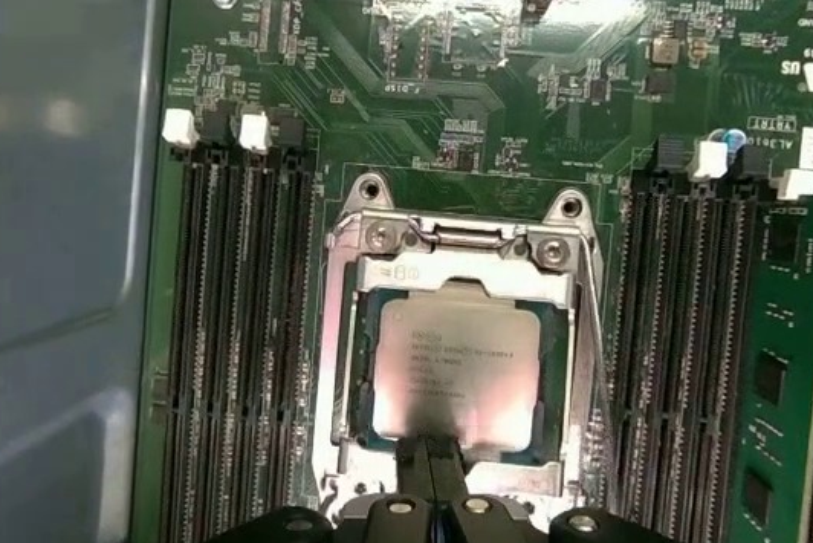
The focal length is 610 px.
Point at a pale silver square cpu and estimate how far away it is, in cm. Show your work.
Location: (459, 351)
Endpoints: (375, 356), (538, 373)
Size in the image = √((538 − 375)² + (373 − 356)²) = 164 px
Actual size ≈ 4.3 cm
Distance = focal length × actual size ÷ size in the image = 610 × 4.3 ÷ 164 = 16.0 cm
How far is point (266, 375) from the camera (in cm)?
17.3
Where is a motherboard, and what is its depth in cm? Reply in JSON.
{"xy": [520, 181], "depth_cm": 16.8}
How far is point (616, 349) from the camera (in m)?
0.165
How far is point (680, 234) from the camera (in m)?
0.161
